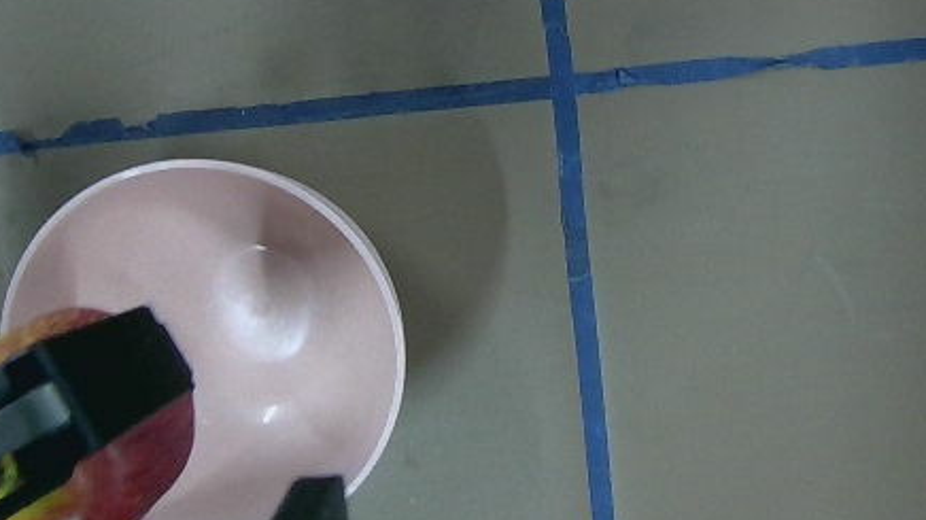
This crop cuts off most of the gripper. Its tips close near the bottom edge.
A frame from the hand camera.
the apple forward separation from the gripper tips along the tool axis: 9.5 cm
the bowl located at column 262, row 281 approach depth from the jaw tips: 26.6 cm
the bowl located at column 262, row 281 side-to-side offset from the fingertips: 14.5 cm to the left
lateral correction for the apple: Left
